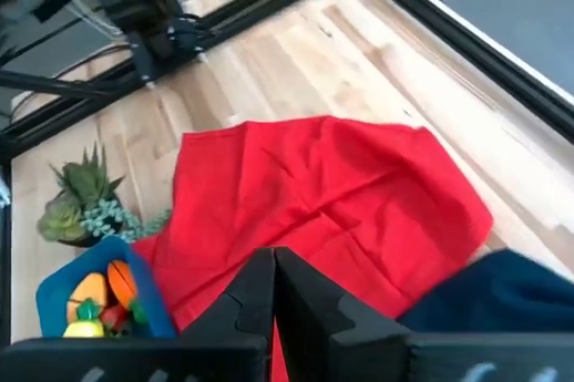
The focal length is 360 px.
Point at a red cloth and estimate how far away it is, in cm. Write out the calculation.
Position in the image: (347, 189)
Edges: (165, 227), (486, 209)
Size in pixels = √((486 − 165)² + (227 − 209)²) = 322 px
Actual size ≈ 37.1 cm
Distance from the camera = focal length × actual size / size in pixels = 360 × 37.1 / 322 = 41.5 cm
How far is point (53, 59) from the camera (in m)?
2.43
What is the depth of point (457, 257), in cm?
36.2
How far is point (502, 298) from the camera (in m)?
0.31
